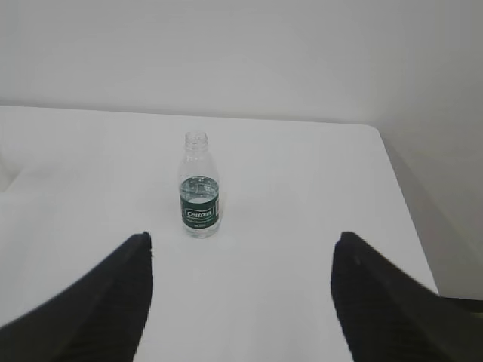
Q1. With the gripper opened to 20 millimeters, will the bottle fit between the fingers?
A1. Nope.

